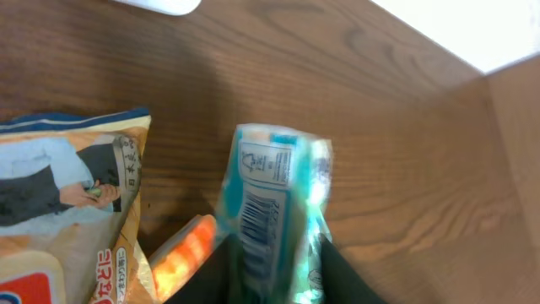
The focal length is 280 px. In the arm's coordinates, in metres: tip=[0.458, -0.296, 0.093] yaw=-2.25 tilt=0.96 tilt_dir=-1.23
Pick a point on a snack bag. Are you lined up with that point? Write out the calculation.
Snack bag: pixel (73, 262)
Spot straight below the gripper: (268, 249)
Gap right in the image ≈ -0.054 m
Gap up in the image ≈ -0.005 m
Image right, in the arm's axes = (cos(yaw), sin(yaw)) = (cos(-2.25), sin(-2.25)) = (-0.628, -0.778)
Image up, in the arm's axes = (-sin(yaw), cos(yaw)) = (0.778, -0.628)
Move = gap right × image right + gap up × image up = -0.054 × (-0.628, -0.778) + (-0.005) × (0.778, -0.628) = (0.030, 0.045) m
Goal = tip + move = (0.458, -0.296) + (0.030, 0.045) = (0.488, -0.251) m
Length of the move = √(0.030² + 0.045²) = 0.054 m
Lined up (within 0.02 m)? 0.054 ≥ 0.02, so no
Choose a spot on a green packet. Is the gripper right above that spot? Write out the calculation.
Green packet: pixel (271, 207)
Spot straight below the gripper: (268, 249)
Gap right in the image ≈ -0.011 m
Gap up in the image ≈ 0.012 m
Image right, in the arm's axes = (cos(yaw), sin(yaw)) = (cos(-2.25), sin(-2.25)) = (-0.628, -0.778)
Image up, in the arm's axes = (-sin(yaw), cos(yaw)) = (0.778, -0.628)
Move = gap right × image right + gap up × image up = -0.011 × (-0.628, -0.778) + 0.012 × (0.778, -0.628) = (0.016, 0.001) m
Goal = tip + move = (0.458, -0.296) + (0.016, 0.001) = (0.474, -0.295) m
Length of the move = √(0.016² + 0.001²) = 0.016 m
Lined up (within 0.02 m)? 0.016 < 0.02, so yes
